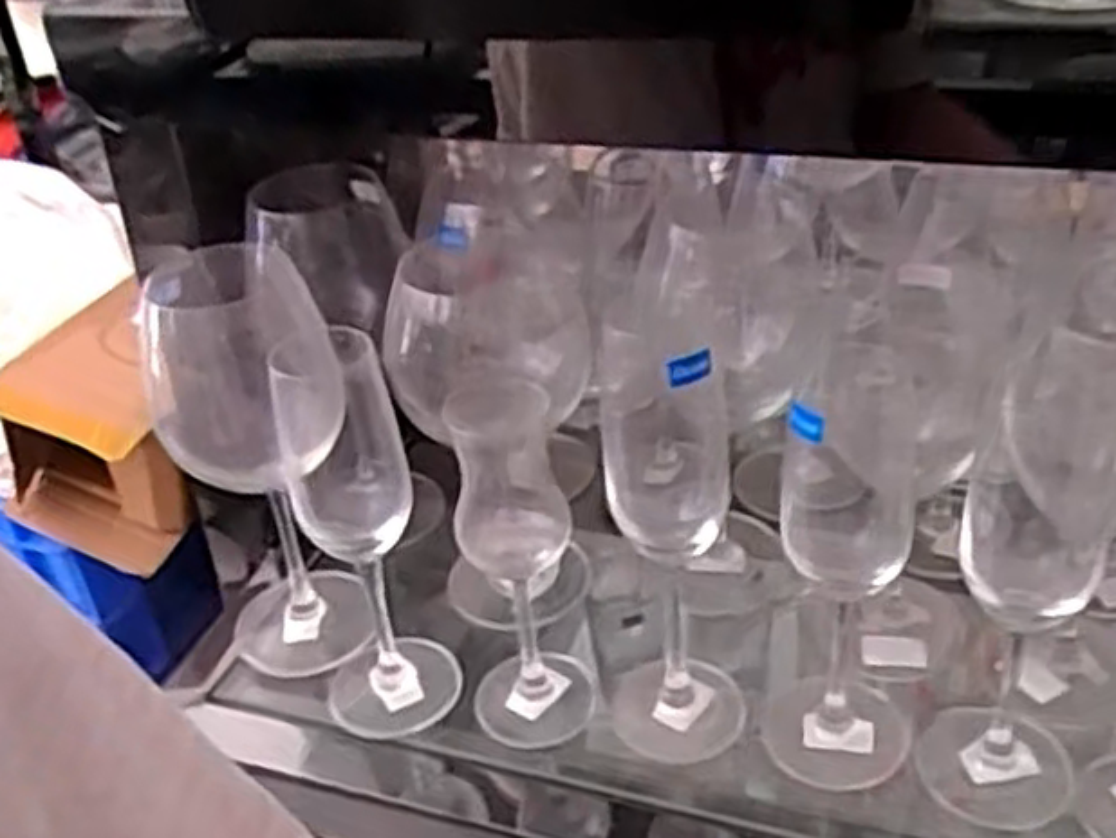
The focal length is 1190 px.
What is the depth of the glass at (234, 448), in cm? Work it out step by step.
Opposite edges: (198, 247), (331, 668)
True size ≈ 23.3 cm
Size in the image = sqrt((331 - 198)^2 + (668 - 247)^2) = 442 px
Depth = focal length * true size / size in the image = 1190 * 23.3 / 442 = 62.7 cm
